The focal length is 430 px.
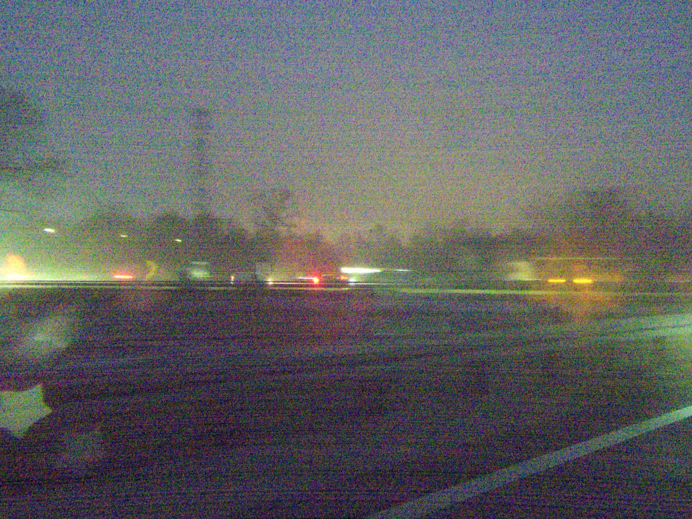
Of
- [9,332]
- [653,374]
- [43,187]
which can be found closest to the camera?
[653,374]

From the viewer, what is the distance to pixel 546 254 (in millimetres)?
56388

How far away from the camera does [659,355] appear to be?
6783 mm

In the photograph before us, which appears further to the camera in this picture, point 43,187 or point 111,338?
point 43,187

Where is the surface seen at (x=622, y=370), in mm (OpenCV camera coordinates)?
(3811, 1463, 5917)

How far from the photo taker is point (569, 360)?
6.25 m

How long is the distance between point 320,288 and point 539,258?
127ft

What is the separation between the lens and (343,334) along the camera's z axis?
28.8 feet

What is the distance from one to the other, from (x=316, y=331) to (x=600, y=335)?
5.43 meters

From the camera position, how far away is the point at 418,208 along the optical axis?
13.1ft

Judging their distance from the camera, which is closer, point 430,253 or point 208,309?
point 430,253

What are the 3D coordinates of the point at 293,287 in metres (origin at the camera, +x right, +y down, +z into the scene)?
(-3.75, 1.92, 30.29)

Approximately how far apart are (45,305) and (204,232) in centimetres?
1507

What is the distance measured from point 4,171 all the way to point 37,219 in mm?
3108

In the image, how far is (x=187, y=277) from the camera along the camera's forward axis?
88.4 feet

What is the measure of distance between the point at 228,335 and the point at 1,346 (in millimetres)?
3800

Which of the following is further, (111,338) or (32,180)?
(32,180)

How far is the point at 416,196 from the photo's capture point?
4.06m

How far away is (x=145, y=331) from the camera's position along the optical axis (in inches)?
343

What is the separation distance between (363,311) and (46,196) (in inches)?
966

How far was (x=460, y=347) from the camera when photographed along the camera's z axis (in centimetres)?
425

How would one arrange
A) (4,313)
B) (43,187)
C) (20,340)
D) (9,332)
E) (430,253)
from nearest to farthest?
(430,253)
(20,340)
(9,332)
(4,313)
(43,187)

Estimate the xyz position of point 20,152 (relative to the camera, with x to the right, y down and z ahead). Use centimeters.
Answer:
(-2059, -654, 2670)
